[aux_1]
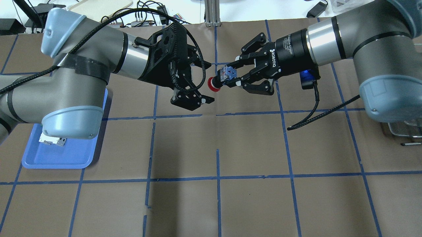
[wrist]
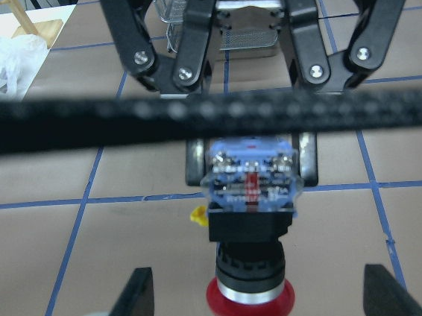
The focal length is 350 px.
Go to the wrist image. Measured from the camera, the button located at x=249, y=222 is 21 centimetres away.
